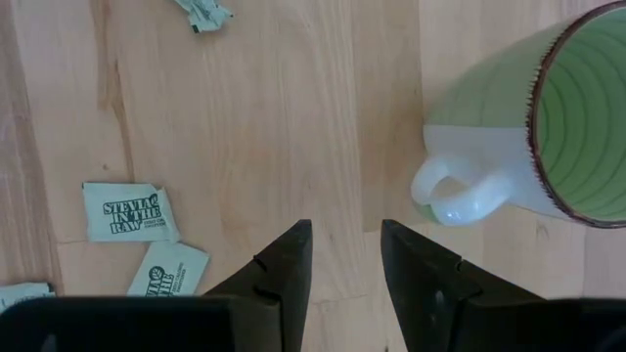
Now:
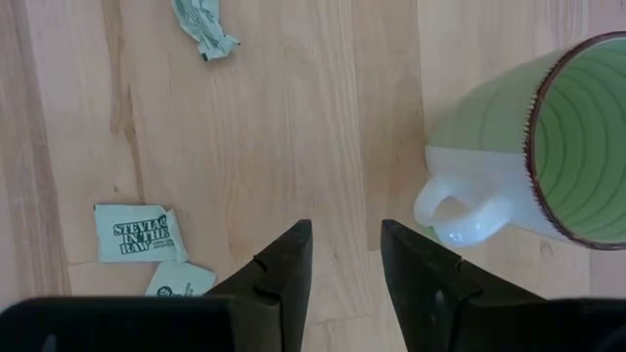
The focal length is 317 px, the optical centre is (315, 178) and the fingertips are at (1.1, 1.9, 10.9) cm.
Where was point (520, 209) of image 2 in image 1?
[520, 187]
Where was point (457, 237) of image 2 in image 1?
[455, 215]
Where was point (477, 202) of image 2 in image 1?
[476, 181]
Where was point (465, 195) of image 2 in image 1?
[463, 174]
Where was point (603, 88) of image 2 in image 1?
[607, 62]
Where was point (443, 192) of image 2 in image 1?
[441, 171]
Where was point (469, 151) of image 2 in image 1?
[468, 127]
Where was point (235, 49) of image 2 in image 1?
[228, 21]
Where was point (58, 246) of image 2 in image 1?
[45, 225]
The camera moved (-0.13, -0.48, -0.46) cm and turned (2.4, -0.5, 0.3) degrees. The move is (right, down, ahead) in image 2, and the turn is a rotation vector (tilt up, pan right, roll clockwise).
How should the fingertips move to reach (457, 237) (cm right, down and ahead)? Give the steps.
Match in image 1: (455, 215)
Lens distortion: small
Without the rotation = (455, 215) rotated by (-2.4, 0.5, -0.3) degrees = (459, 228)
Disparity in y = 228 - 237 = -9 px, too small to triangulate
Estimated depth ≈ 14.3 cm
Right of the camera = (x - centre x) · depth / focal length = (457 - 315) · 14.3 / 317 = 6.4 cm
Down from the camera = (y - centre y) · depth / focal length = (237 - 178) · 14.3 / 317 = 2.7 cm
Offset = (right, down, depth) - fingertips = (6.4, 2.7, 14.3) - (1.1, 1.9, 10.9) = (5.3, 0.8, 3.4) cm
Between the fingers? no
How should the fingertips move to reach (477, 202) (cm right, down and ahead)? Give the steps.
Match in image 1: (476, 181)
Lens distortion: small
Without the rotation = (476, 181) rotated by (-2.4, 0.5, -0.3) degrees = (480, 193)
Disparity in y = 193 - 202 = -9 px, too small to triangulate
Estimated depth ≈ 14.6 cm
Right of the camera = (x - centre x) · depth / focal length = (477 - 315) · 14.6 / 317 = 7.5 cm
Down from the camera = (y - centre y) · depth / focal length = (202 - 178) · 14.6 / 317 = 1.1 cm
Offset = (right, down, depth) - fingertips = (7.5, 1.1, 14.6) - (1.1, 1.9, 10.9) = (6.4, -0.8, 3.7) cm
Between the fingers? no
